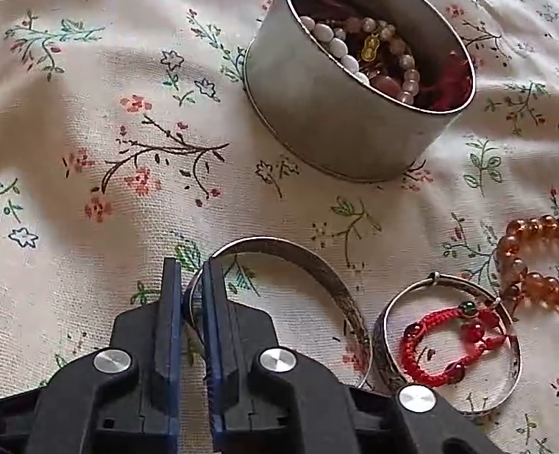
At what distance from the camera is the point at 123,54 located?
0.535ft

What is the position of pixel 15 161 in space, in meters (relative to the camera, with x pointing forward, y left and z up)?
(0.146, 0.097, 0.022)

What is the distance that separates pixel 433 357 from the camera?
6.21 inches

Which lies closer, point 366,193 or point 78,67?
point 78,67

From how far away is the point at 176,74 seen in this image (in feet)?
0.569

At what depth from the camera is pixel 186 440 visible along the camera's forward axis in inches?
4.64

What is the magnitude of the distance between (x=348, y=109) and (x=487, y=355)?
4.43 inches

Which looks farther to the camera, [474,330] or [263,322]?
[474,330]

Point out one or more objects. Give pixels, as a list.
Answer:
- red cord bracelet (431,341)
- wide silver bangle (335,282)

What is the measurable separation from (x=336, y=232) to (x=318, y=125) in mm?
42

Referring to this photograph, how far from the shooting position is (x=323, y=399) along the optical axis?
0.074 meters

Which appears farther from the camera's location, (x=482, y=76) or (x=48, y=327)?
(x=482, y=76)

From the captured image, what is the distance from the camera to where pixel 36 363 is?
10.5 centimetres

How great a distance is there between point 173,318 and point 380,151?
0.116 m

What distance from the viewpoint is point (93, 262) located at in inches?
5.43

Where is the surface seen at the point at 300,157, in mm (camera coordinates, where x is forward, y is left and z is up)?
(188, -9, 29)

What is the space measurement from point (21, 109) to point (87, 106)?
2.6cm

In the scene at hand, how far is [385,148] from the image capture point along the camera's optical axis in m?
0.178
